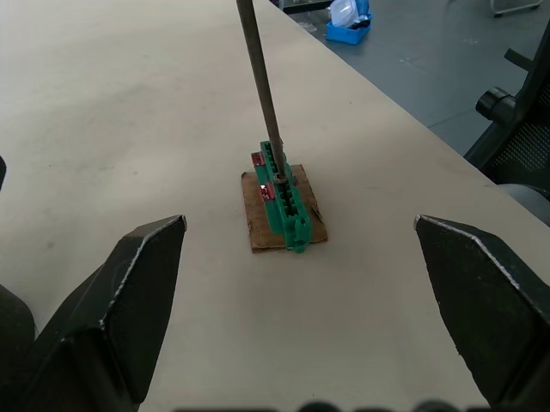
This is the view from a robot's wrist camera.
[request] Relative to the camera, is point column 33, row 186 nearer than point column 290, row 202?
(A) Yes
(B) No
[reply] (B) No
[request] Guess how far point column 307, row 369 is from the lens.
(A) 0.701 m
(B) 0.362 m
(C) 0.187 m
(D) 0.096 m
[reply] (D) 0.096 m
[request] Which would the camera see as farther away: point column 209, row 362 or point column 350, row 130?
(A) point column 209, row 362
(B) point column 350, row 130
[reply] (B) point column 350, row 130
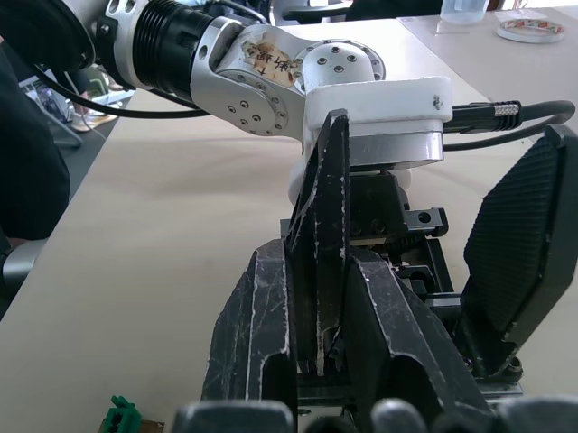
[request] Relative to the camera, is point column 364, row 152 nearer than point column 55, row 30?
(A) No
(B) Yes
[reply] (B) Yes
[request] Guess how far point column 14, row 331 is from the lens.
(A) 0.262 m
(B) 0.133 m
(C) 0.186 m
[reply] (C) 0.186 m
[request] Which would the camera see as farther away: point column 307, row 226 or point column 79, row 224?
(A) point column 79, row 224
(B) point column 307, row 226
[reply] (A) point column 79, row 224
